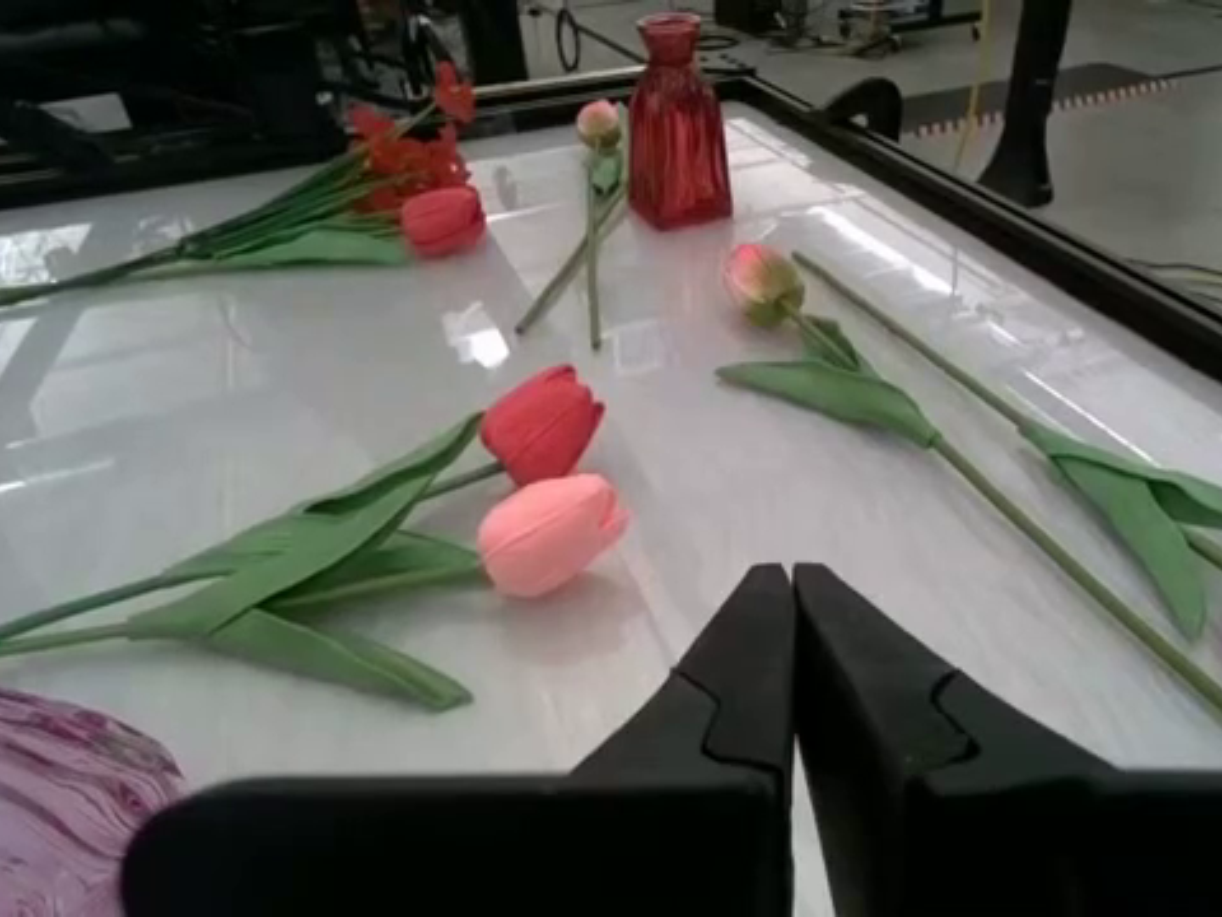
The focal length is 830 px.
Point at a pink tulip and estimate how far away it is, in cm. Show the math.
Position in the image: (556, 523)
Endpoints: (486, 573), (611, 490)
Apparent size = √((611 - 486)² + (573 - 490)²) = 150 px
Actual size ≈ 4.5 cm
Distance from the camera = focal length × actual size / apparent size = 830 × 4.5 / 150 = 24.9 cm
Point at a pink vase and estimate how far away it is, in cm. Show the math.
Position in the image: (681, 156)
Endpoints: (632, 120), (719, 120)
Apparent size = 719 - 632 = 87 px
Actual size ≈ 5.1 cm
Distance from the camera = focal length × actual size / apparent size = 830 × 5.1 / 87 = 48.7 cm
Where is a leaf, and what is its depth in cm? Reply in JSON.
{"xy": [861, 398], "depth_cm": 32.8}
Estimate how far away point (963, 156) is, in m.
2.836
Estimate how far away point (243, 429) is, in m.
0.349
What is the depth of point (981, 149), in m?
2.936
